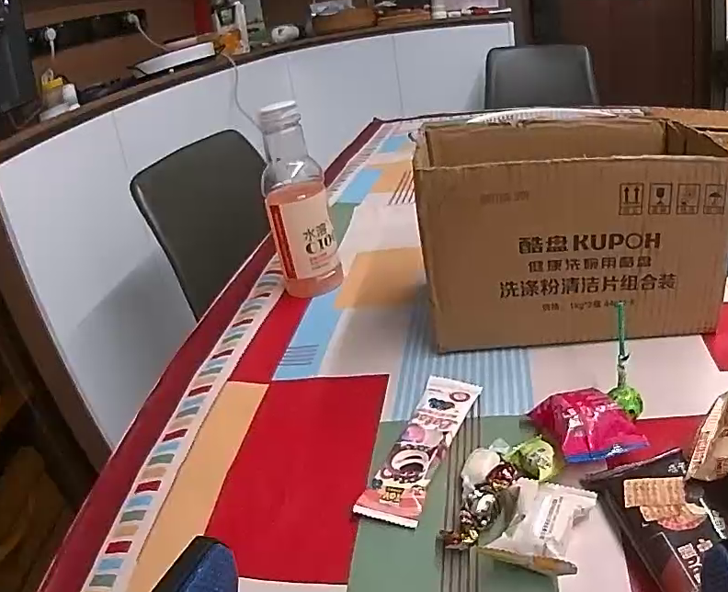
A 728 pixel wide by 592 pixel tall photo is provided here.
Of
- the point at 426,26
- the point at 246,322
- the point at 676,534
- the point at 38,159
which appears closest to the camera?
the point at 676,534

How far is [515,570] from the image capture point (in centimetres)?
25.9

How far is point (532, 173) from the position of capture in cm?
35.7

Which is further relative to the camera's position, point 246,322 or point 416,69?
point 416,69

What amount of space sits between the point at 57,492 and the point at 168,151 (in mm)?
865

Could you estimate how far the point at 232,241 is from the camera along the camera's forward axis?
1.060 m

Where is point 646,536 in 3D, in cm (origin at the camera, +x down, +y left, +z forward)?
(12.0, -14.0, 23.9)

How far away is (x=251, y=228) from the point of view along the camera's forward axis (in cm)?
111.5

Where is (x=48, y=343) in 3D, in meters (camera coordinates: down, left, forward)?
(0.068, 0.629, 0.990)

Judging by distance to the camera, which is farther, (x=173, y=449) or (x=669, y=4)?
(x=669, y=4)

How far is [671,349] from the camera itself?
39.1cm

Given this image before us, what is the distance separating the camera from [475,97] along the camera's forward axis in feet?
6.970

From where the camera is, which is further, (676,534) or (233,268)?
(233,268)

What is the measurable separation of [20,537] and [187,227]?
0.729 meters

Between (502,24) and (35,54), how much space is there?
1.633 meters

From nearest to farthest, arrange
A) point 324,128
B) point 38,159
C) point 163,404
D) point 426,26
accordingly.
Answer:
point 163,404 < point 38,159 < point 426,26 < point 324,128

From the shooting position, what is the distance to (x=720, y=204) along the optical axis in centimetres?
34.1

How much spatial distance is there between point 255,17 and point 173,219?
1.851 metres

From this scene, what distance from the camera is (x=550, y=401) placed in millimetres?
335

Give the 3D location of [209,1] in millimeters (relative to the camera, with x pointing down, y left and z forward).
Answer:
(-1360, 757, 2288)

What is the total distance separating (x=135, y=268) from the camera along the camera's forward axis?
4.049 feet

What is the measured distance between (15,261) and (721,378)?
1080 mm

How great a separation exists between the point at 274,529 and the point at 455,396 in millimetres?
153
